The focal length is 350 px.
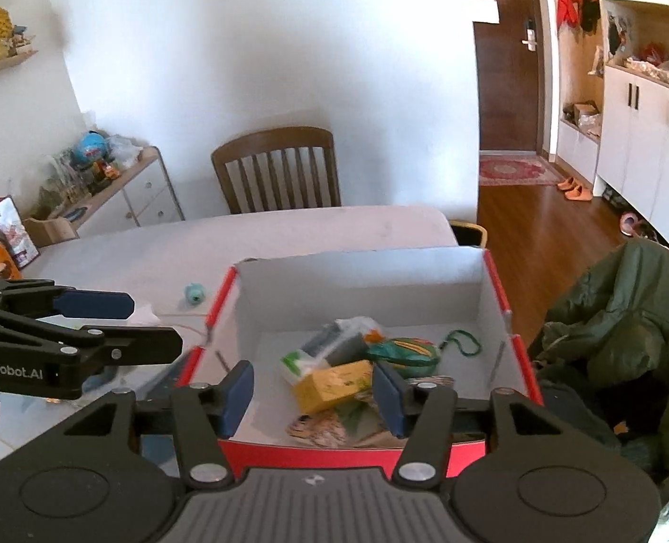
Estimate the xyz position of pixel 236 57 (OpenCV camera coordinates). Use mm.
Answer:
(-342, -782, 1086)

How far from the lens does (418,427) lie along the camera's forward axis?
0.07 metres

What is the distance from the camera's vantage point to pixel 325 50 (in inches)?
41.87

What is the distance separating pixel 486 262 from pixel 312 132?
945mm

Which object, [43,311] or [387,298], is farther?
[387,298]

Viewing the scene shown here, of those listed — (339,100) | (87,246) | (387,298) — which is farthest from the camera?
(339,100)

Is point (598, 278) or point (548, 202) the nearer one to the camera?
point (598, 278)

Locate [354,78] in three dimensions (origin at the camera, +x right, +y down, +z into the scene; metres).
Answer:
(0.079, -0.683, 1.123)

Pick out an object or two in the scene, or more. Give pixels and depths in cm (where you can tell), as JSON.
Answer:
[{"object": "yellow carton", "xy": [333, 385], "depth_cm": 30.9}, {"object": "green jacket", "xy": [625, 318]}, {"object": "wooden chair", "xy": [277, 171], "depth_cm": 128.0}, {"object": "green pouch", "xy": [406, 352], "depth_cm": 32.3}, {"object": "teal ball", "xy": [194, 294], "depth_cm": 50.7}]

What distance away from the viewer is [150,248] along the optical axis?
2.245 ft

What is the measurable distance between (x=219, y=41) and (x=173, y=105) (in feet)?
1.06

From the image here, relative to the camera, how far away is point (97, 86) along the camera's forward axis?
3.658 feet

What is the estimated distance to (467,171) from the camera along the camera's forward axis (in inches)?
51.30

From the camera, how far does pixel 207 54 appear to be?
107.4 cm

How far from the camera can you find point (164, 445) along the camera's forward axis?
320 millimetres

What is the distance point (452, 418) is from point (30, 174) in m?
1.41

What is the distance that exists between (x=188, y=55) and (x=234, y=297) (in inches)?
46.43

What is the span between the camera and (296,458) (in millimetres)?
211
